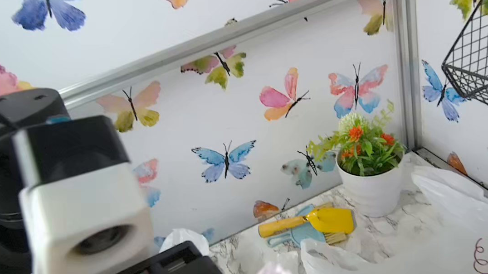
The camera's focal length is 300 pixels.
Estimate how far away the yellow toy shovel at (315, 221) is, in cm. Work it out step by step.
True size ≈ 18.7 cm
Edge pixels: (264, 224), (353, 219)
Size in pixels = √((353 - 264)² + (224 - 219)²) = 89 px
Distance = focal length · true size / size in pixels = 300 · 18.7 / 89 = 63.0 cm
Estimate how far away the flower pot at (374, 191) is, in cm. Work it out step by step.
True size ≈ 10.1 cm
Edge pixels: (346, 191), (400, 191)
Size in pixels = 400 - 346 = 54 px
Distance = focal length · true size / size in pixels = 300 · 10.1 / 54 = 56.1 cm
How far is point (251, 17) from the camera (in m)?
0.55
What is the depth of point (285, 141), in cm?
71.5
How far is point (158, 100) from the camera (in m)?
0.61
